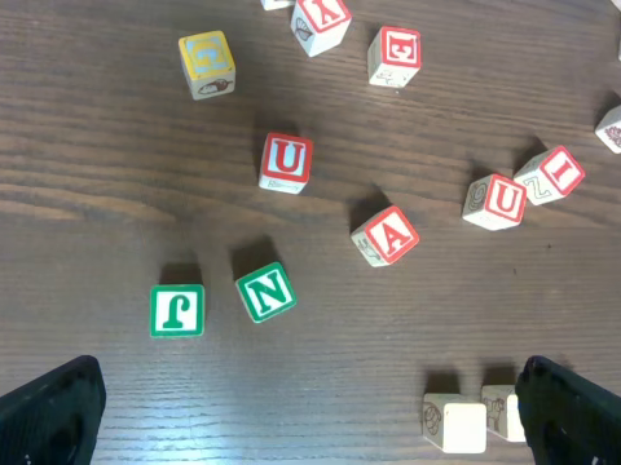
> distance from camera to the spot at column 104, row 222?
27.2 cm.
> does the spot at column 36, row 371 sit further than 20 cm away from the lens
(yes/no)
Yes.
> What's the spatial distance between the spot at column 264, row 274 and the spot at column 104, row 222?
11.2 cm.
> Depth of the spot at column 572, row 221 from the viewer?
34.7 cm.
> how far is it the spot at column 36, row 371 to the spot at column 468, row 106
36.1 cm.
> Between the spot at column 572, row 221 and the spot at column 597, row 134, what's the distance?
8.4 cm.
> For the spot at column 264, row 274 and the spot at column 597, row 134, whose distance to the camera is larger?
The spot at column 597, row 134.
